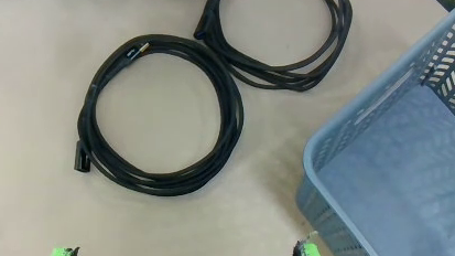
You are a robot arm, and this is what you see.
Question: Quick check: width of the braided coil seen at <163, 116> in centimeters?
Answer: 16.4 centimetres

Question: For this image, determine the depth of the braided coil seen at <163, 116>. I need it in centimeters.
Answer: 40.5 centimetres

